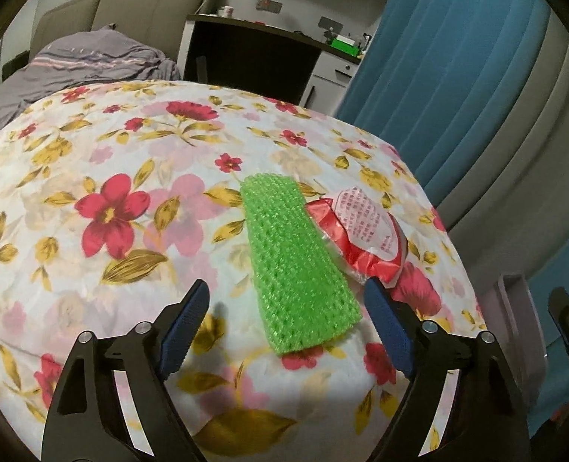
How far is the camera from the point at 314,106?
3.673 feet

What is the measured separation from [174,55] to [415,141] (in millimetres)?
1342

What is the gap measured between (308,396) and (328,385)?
0.051 feet

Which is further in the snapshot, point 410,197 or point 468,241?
point 468,241

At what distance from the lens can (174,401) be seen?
0.084 metres

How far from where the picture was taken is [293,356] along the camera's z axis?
124mm

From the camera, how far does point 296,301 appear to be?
0.409 feet

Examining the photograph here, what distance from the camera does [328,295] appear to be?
0.135 metres

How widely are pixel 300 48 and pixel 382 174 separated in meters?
1.042

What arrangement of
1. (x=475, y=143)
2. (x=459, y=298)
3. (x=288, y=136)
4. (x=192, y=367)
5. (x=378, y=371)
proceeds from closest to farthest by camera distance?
(x=192, y=367) → (x=378, y=371) → (x=459, y=298) → (x=288, y=136) → (x=475, y=143)

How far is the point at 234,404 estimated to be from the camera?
0.094 metres

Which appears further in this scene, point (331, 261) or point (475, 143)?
point (475, 143)

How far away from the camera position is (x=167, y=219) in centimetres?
15.5

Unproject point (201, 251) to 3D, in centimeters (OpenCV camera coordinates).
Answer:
(-5.7, 1.5, 14.9)

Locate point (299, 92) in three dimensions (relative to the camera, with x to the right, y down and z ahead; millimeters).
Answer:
(81, -769, 1096)

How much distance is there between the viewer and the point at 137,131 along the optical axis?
0.208 m

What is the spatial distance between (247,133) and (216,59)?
4.227 ft
